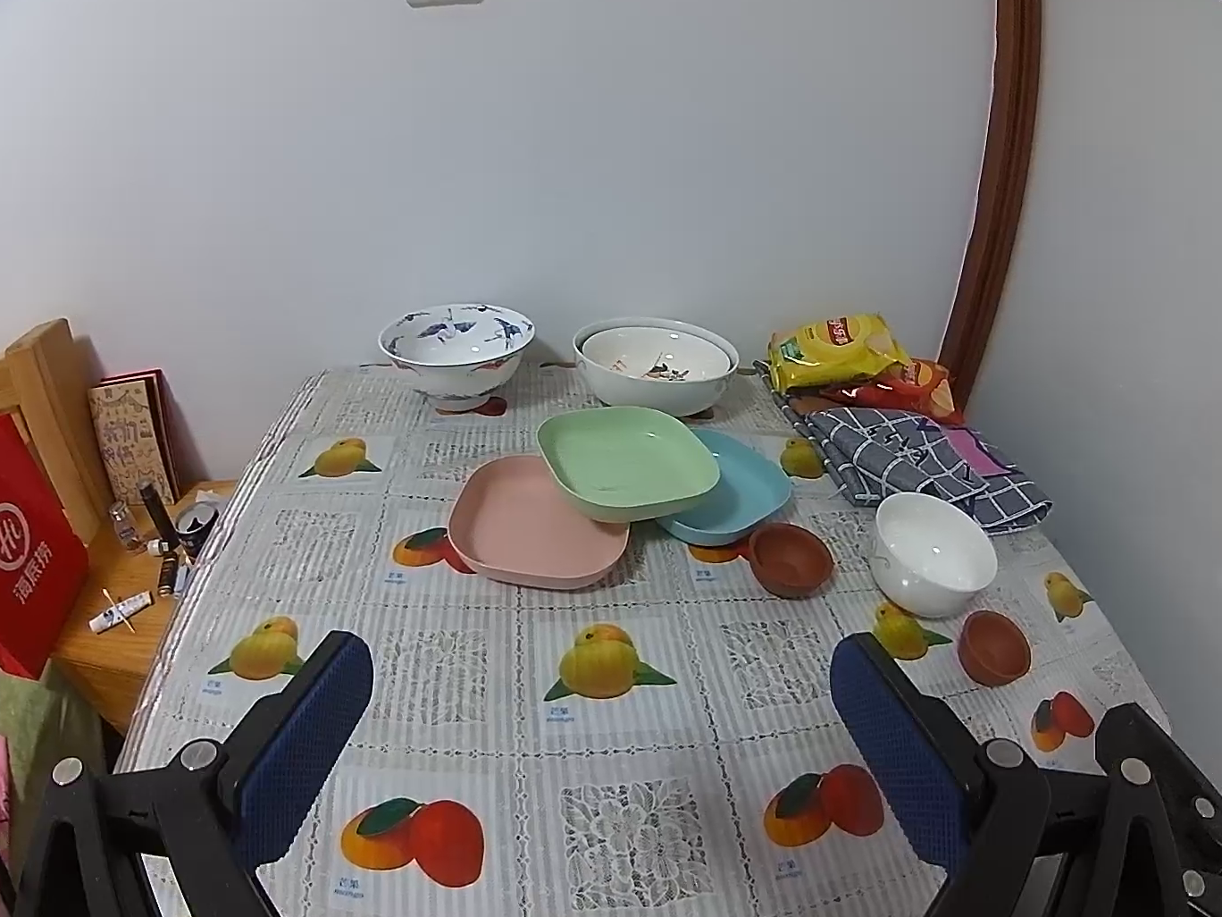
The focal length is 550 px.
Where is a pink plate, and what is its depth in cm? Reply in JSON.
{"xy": [514, 526], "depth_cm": 45.4}
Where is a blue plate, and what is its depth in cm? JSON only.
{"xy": [753, 490], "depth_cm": 50.9}
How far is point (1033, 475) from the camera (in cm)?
63.2
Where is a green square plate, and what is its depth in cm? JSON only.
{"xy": [623, 466], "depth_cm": 48.5}
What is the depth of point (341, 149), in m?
0.53
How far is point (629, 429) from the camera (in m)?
0.51
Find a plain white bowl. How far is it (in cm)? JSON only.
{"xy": [936, 559], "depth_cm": 42.7}
